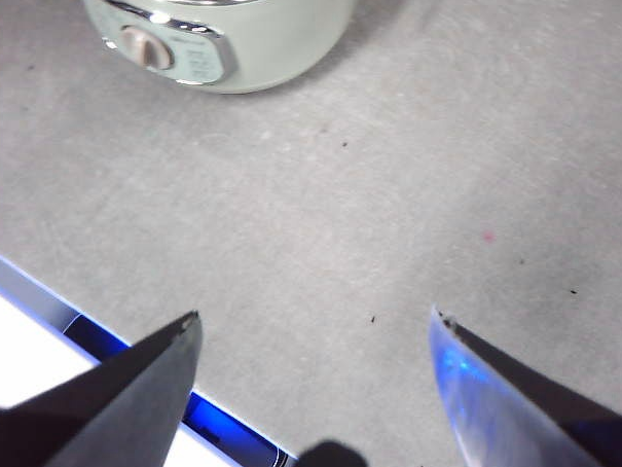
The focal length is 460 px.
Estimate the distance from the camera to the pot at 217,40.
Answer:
341 mm
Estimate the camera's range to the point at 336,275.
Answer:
413 mm
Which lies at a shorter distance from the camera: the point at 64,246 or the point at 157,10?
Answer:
The point at 157,10
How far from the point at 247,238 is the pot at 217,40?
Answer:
164 mm
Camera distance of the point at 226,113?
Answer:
443 mm
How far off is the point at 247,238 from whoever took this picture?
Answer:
417 mm
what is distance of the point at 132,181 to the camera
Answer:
424 mm
